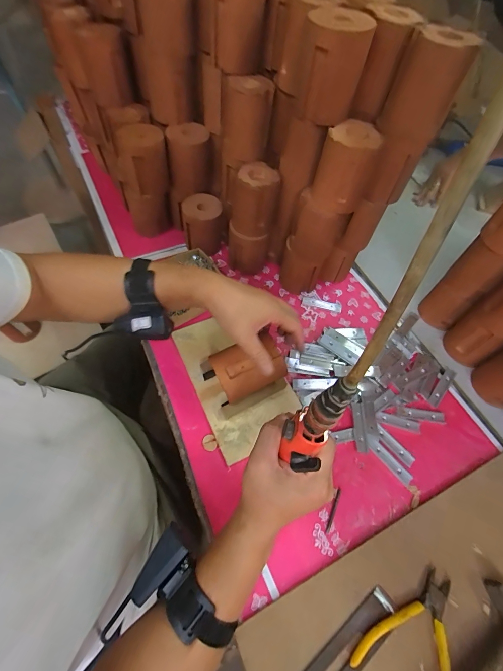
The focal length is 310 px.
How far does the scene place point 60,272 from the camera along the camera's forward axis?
38.2 cm

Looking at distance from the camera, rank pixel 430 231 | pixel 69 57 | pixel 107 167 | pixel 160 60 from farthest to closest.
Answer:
pixel 107 167 > pixel 69 57 > pixel 160 60 > pixel 430 231

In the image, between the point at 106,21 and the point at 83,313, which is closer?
the point at 83,313

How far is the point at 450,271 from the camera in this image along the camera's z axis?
0.525m

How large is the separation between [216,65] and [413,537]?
74.9 centimetres

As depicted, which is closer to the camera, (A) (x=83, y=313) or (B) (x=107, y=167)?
(A) (x=83, y=313)

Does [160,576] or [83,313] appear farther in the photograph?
[83,313]

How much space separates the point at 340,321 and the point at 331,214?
0.705 ft

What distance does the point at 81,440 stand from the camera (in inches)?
13.88

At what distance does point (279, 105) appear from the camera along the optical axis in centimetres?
47.8

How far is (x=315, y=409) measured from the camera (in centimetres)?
26.4

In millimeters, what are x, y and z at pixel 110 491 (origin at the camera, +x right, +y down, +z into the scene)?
(-157, 173, 358)

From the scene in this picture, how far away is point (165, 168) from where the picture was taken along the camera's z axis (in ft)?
1.868

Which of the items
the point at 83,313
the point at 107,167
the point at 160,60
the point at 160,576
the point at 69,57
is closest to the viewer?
the point at 160,576

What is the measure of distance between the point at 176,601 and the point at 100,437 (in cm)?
19.4

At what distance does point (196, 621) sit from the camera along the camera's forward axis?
0.969 ft

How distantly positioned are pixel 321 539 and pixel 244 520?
172 millimetres

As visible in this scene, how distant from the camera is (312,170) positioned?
1.550 ft

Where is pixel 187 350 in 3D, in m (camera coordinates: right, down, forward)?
(-0.112, 0.025, 0.550)

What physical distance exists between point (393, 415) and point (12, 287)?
55.3 cm

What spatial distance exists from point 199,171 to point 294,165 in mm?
209

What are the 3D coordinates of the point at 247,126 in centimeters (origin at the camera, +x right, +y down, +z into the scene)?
(-0.6, -32.8, 48.2)

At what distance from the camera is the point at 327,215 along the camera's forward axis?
477mm
